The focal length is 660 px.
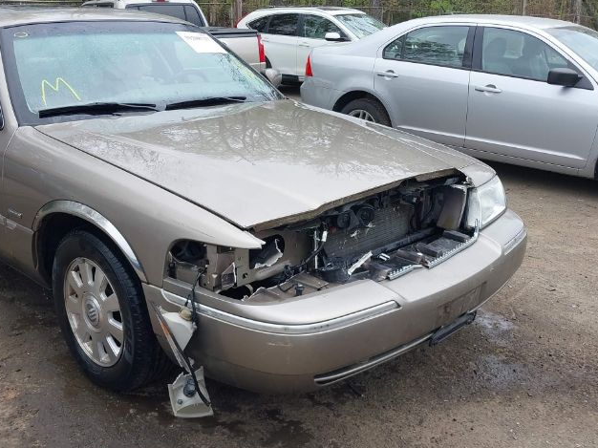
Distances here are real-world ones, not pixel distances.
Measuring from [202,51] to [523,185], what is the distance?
12.7ft

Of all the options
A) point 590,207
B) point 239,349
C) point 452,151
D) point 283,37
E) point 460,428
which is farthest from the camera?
point 283,37

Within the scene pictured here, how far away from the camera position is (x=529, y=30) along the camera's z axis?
6381 millimetres

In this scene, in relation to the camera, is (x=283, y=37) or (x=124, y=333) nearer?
(x=124, y=333)

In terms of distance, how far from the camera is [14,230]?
3281 mm

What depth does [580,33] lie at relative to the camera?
6629mm

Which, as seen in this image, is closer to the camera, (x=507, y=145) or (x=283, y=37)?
(x=507, y=145)

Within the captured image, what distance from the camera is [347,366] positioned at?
2507 mm

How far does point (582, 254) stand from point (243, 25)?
961 centimetres

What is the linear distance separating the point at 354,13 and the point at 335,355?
1104cm

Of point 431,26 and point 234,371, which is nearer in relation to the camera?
point 234,371

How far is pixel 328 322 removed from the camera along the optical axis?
2377 mm

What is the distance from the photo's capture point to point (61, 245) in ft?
9.86

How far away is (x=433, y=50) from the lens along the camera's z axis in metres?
6.98

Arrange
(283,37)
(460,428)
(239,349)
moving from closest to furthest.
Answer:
1. (239,349)
2. (460,428)
3. (283,37)

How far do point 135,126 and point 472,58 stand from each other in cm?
440

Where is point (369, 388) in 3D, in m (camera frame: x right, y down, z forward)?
(0.34, 0.79, 3.17)

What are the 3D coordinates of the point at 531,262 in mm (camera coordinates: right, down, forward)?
(1657, 273, 4761)

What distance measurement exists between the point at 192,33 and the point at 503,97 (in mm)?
3363

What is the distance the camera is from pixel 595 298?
13.8ft

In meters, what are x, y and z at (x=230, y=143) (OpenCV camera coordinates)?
(-0.32, -0.38, 3.10)

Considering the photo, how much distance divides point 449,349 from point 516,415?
62cm

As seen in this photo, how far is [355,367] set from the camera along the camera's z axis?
2.54m
